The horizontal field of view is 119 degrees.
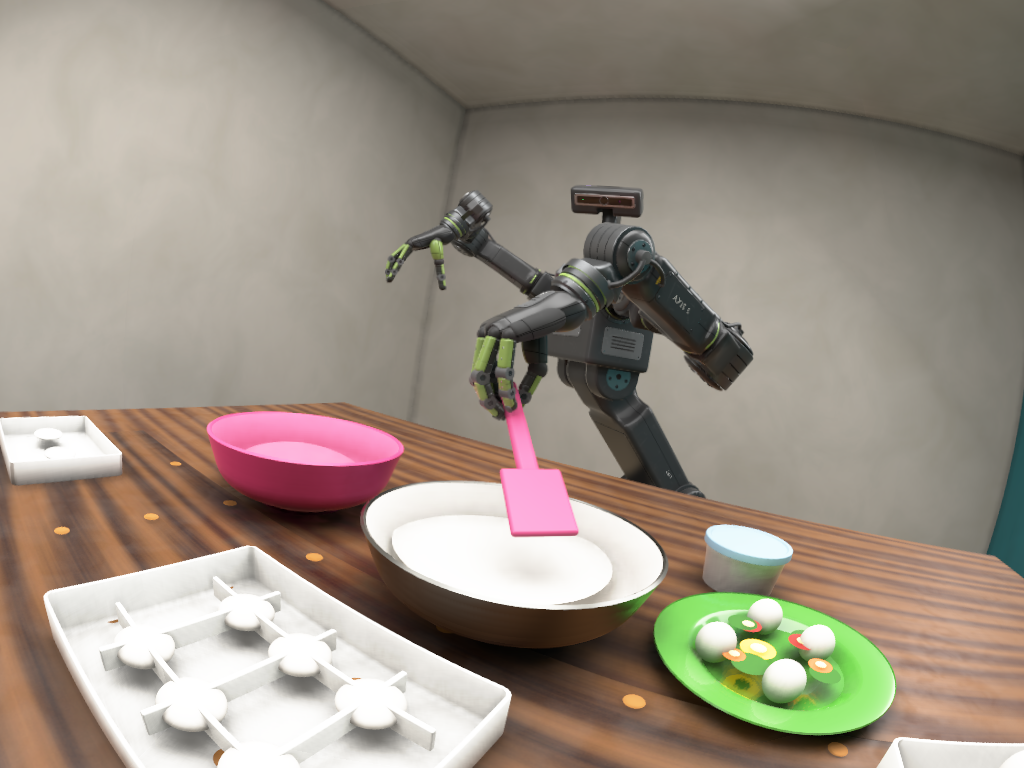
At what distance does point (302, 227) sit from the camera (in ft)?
6.769

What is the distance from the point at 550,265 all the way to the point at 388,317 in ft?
3.129

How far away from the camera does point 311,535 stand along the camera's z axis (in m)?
0.462

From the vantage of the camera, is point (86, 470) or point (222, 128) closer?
point (86, 470)

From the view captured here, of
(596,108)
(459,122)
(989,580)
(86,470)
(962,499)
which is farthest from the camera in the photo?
(459,122)

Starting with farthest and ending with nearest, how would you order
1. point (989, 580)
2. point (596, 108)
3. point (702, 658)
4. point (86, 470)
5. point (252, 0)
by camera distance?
point (596, 108)
point (252, 0)
point (989, 580)
point (86, 470)
point (702, 658)

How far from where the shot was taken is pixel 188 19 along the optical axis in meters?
1.242

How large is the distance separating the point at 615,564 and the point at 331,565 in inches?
10.42

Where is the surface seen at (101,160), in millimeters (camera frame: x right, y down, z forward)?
(-1412, -769, 1162)

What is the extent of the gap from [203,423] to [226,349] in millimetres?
1253

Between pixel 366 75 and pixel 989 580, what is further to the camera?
pixel 366 75

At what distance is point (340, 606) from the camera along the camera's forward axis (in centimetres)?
29.5

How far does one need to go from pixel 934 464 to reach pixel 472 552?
245.7 cm

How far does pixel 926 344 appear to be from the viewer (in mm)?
1767

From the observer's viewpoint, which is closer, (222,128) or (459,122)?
(222,128)

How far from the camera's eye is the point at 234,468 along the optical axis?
44.4cm

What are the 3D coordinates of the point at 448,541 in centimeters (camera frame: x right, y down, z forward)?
(-5.8, 14.3, 43.0)

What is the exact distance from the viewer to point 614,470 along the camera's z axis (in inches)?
98.14

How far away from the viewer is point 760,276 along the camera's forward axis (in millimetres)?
2155

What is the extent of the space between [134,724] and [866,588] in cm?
73.0

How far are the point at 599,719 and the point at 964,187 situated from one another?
287.4 cm

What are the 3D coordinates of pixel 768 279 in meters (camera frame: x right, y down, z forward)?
(1.241, -0.505, 2.137)

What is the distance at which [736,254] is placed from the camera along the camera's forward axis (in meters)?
2.207
